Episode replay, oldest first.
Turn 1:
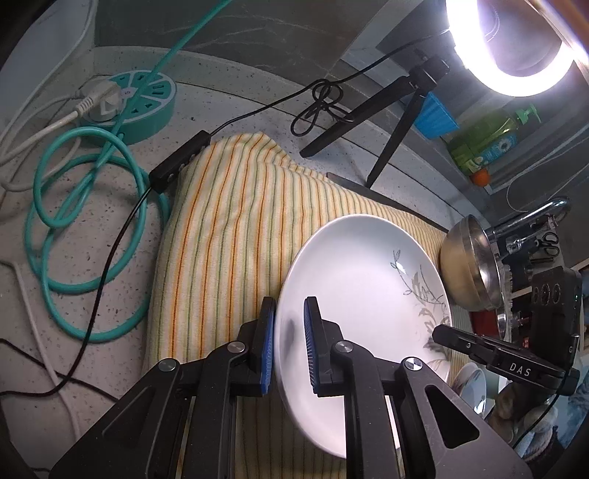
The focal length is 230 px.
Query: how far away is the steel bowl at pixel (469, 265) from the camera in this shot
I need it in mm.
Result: 205 millimeters
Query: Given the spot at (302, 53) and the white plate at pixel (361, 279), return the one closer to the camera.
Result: the white plate at pixel (361, 279)
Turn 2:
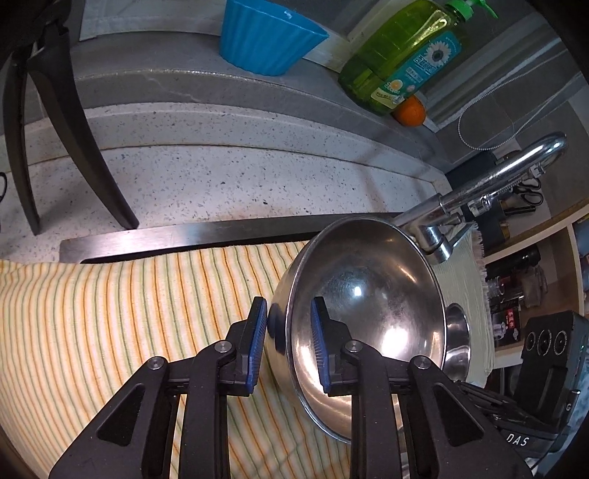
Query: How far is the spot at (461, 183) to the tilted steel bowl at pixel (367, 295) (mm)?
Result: 563 millimeters
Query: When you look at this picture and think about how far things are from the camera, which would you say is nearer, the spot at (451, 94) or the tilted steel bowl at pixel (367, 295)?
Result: the tilted steel bowl at pixel (367, 295)
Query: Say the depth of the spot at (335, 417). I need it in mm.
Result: 103 millimeters
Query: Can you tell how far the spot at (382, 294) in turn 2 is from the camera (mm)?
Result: 171 millimeters
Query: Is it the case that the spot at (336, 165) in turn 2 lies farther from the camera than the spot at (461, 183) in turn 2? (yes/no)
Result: no
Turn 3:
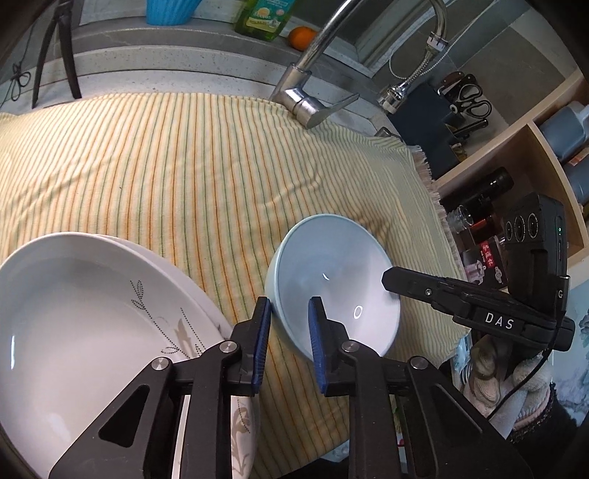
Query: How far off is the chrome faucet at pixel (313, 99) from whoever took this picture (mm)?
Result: 266 millimeters
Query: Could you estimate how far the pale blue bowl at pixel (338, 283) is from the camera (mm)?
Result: 168 millimeters
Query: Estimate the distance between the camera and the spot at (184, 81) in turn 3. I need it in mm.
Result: 273 millimeters
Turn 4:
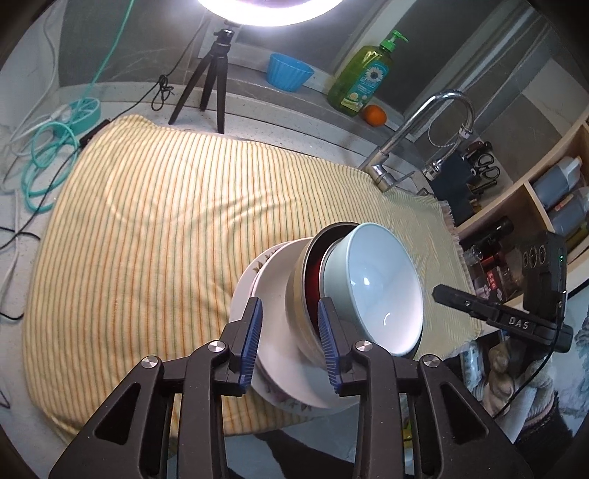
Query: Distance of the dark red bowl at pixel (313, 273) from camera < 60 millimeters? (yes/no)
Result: no
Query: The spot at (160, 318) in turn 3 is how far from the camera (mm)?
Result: 102 millimeters
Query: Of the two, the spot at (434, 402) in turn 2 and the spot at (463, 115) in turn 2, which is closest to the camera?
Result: the spot at (434, 402) in turn 2
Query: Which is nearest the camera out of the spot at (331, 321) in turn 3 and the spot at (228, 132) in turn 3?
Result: the spot at (331, 321) in turn 3
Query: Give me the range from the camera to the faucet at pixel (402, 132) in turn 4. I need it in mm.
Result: 386 millimeters
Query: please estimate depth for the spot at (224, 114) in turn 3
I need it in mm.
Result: 235 millimeters
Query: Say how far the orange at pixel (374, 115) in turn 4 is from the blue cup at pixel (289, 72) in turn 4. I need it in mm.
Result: 278 millimeters
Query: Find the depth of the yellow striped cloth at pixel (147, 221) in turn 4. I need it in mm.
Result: 218 millimeters
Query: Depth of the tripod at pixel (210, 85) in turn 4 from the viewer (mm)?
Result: 337 millimeters
